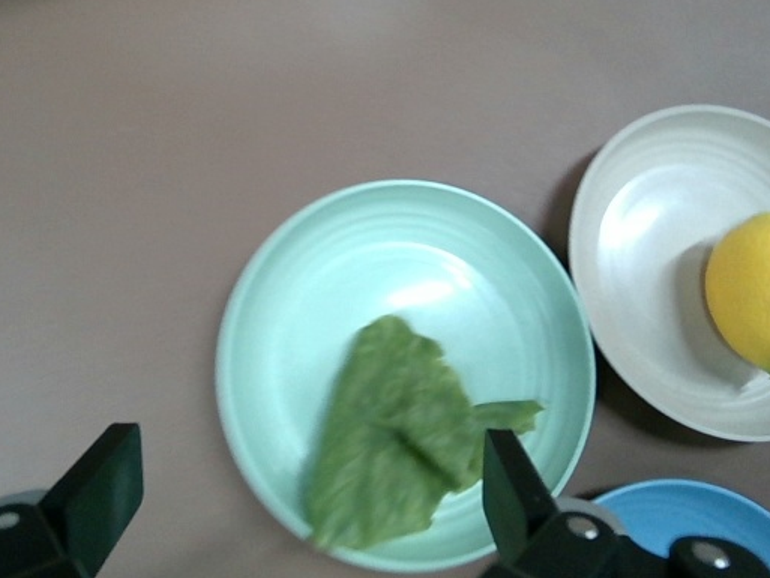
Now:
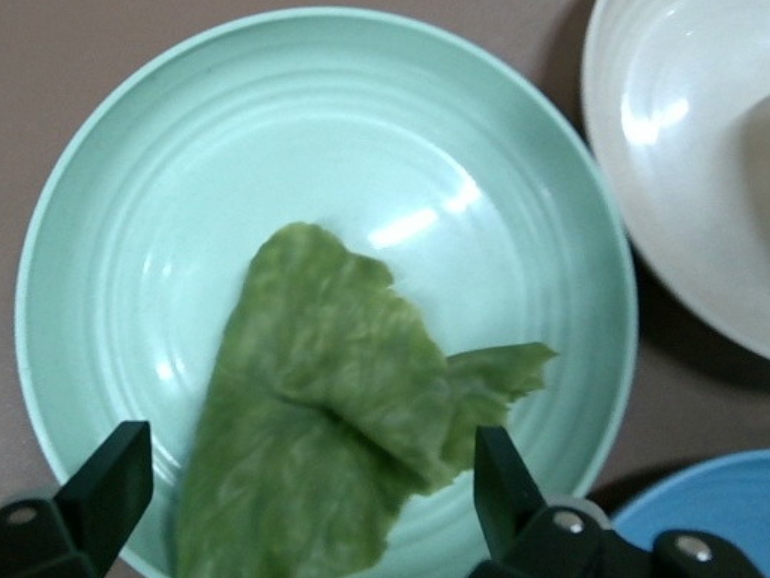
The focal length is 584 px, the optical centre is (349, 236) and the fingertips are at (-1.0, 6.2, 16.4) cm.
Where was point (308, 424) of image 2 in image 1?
[388, 441]
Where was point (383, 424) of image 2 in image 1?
[434, 445]
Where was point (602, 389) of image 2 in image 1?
[571, 433]
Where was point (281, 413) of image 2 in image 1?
[373, 434]
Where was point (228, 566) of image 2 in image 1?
[342, 524]
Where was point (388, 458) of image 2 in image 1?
[435, 467]
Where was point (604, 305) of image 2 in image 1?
[575, 379]
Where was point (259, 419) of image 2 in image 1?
[360, 436]
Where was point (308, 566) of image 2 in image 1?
[387, 528]
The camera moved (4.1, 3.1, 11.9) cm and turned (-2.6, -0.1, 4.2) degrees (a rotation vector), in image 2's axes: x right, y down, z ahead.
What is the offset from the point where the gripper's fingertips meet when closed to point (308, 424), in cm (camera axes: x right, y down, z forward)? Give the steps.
In image 1: (388, 441)
Lens distortion: small
With the camera's turn undone = (388, 441) rotated by (2.6, 0.1, -4.2) degrees = (402, 408)
Parallax in x = 402 - 308 = 94 px
Pixels from centre = 402 - 349 = 53 px
Depth = (focal length × move right - pixels from centre × move ahead) / parallax = (584 × 4.1 - 53 × 11.9) / 94 = (2394.4 - 630.7) / 94 = 1763.7 / 94 = 18.8 cm
Right of the camera = (x - centre x) × depth / focal length = (308 - 349) × 18.8 / 584 = -1.3 cm
Down from the camera = (y - centre y) × depth / focal length = (424 - 236) × 18.8 / 584 = 6.1 cm
Offset = (right, down, depth) - fingertips = (-1.3, 6.1, 18.8) - (-1.0, 6.2, 16.4) = (-0.3, -0.1, 2.4) cm
If I closed now, would that point be between the fingertips? no
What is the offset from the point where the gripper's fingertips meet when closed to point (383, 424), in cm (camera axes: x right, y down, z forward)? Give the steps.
In image 1: (434, 445)
Lens distortion: small
With the camera's turn undone = (434, 445) rotated by (2.6, 0.1, -4.2) degrees = (448, 409)
Parallax in x = 448 - 383 = 65 px
Pixels from centre = 448 - 349 = 99 px
Depth = (focal length × move right - pixels from centre × move ahead) / parallax = (584 × 4.1 - 99 × 11.9) / 65 = (2394.4 - 1178.1) / 65 = 1216.3 / 65 = 18.7 cm
Right of the camera = (x - centre x) × depth / focal length = (383 - 349) × 18.7 / 584 = 1.1 cm
Down from the camera = (y - centre y) × depth / focal length = (424 - 236) × 18.7 / 584 = 6.0 cm
Offset = (right, down, depth) - fingertips = (1.1, 6.0, 18.7) - (-1.0, 6.2, 16.4) = (2.1, -0.2, 2.3) cm
If I closed now, would that point be between the fingertips? no
